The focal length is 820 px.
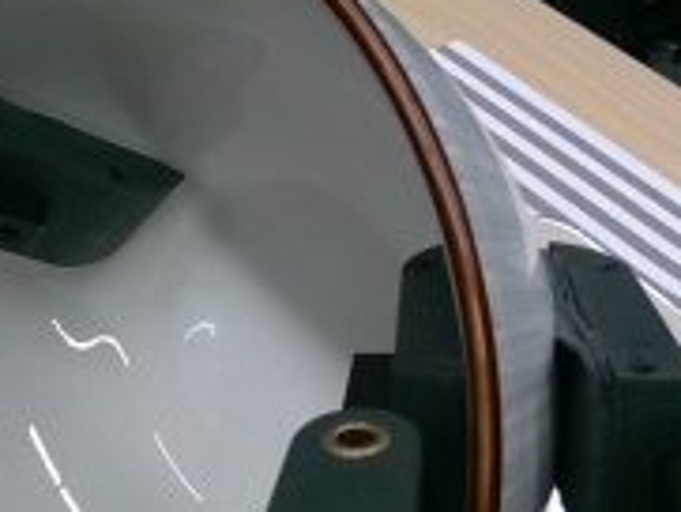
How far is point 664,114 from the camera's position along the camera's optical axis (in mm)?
504

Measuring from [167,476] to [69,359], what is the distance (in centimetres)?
3.0

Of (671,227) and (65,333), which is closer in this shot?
(65,333)

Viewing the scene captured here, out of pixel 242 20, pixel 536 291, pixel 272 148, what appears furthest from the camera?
pixel 272 148

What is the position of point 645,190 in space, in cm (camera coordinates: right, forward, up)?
(17.0, 44.0, 3.7)

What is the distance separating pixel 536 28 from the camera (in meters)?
0.557

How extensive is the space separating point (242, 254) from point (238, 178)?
18 millimetres

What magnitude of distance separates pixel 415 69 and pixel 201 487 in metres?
0.114

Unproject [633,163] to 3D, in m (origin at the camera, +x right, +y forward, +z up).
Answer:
(0.170, 0.457, 0.053)

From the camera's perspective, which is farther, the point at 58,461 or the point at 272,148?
the point at 58,461

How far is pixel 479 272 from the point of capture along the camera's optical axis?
0.073 meters

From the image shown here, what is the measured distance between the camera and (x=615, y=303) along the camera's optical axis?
0.087 metres

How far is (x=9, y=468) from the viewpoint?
16.9cm

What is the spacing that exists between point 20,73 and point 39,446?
3.15 inches

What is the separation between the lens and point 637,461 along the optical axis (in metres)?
0.072

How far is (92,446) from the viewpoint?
0.564 feet

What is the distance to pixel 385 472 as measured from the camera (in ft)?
0.213

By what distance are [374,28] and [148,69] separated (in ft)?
0.197

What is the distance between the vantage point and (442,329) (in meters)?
0.084

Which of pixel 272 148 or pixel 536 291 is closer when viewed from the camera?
pixel 536 291

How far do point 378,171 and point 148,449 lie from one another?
8.3 cm

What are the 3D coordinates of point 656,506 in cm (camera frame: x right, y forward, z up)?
(2.9, 7.2, -2.3)

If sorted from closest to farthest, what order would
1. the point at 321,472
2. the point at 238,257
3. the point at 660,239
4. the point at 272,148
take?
the point at 321,472, the point at 272,148, the point at 238,257, the point at 660,239
